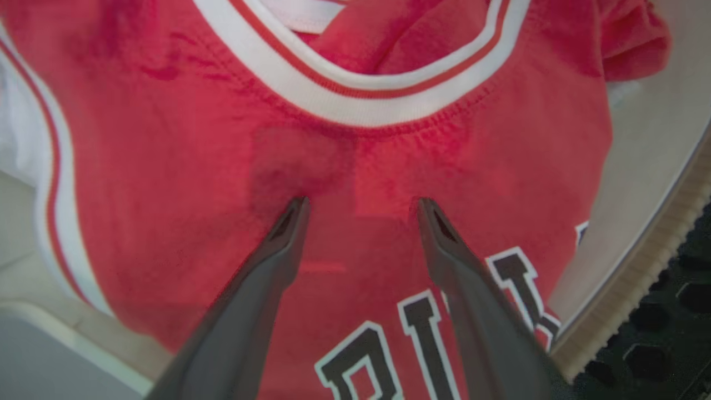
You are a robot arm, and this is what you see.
**Question:** Measure how far the spot at (519,346) and the spot at (57,208) are from each other. [millimetres] Reply in plain English.
**Answer:** About 147 millimeters apart.

**Question:** What's the distance to the spot at (519,346) from the camera position in millimetres? Reply in plain English.
**Answer:** About 59 millimeters from the camera.

**Question:** What depth does the camera see the spot at (57,208) at in millimetres? Reply in plain English.
**Answer:** Estimated at 88 millimeters.

